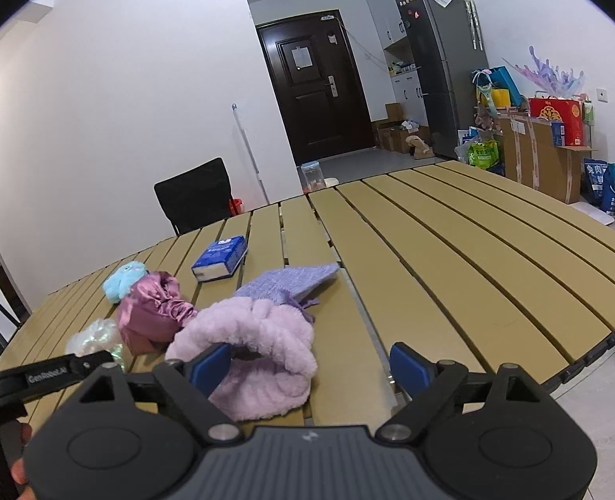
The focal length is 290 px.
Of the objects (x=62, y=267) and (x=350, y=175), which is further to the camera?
(x=350, y=175)

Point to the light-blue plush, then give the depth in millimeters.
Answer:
[123,280], 402 millimeters

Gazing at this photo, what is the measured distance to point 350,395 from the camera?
0.167 m

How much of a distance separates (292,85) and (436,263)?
13.081 ft

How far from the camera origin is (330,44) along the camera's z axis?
3.318 meters

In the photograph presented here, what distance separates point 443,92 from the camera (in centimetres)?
214.5

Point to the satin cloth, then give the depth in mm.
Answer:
(153,312), 228 mm

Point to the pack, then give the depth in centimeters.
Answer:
(222, 259), 35.4 centimeters

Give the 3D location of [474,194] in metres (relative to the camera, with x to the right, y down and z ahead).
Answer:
(0.258, -0.091, 0.398)

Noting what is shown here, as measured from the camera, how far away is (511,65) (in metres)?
1.478

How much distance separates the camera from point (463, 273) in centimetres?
24.3

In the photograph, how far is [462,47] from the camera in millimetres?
1863

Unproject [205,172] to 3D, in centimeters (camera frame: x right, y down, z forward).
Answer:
(-46.2, -36.0, 125.2)

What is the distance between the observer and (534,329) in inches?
6.29

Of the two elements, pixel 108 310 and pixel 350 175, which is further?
pixel 350 175

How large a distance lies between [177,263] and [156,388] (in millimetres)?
426

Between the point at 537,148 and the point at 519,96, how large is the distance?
0.873 meters

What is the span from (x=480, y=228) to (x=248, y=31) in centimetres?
175.9

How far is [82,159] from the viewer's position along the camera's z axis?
4.920ft
